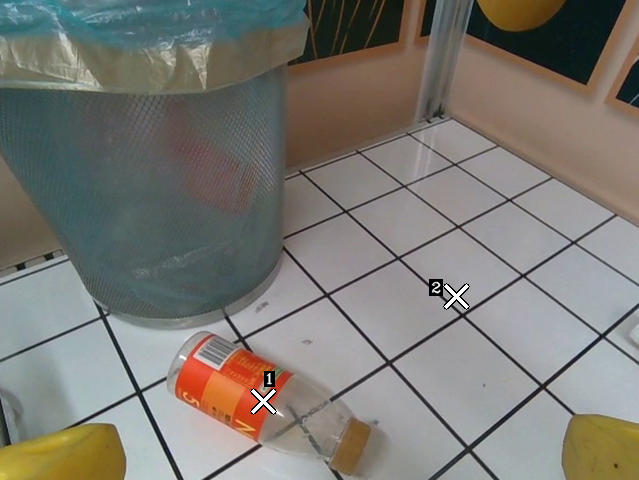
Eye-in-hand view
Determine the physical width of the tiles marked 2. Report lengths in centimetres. 9.1
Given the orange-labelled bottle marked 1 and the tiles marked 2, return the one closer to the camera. orange-labelled bottle
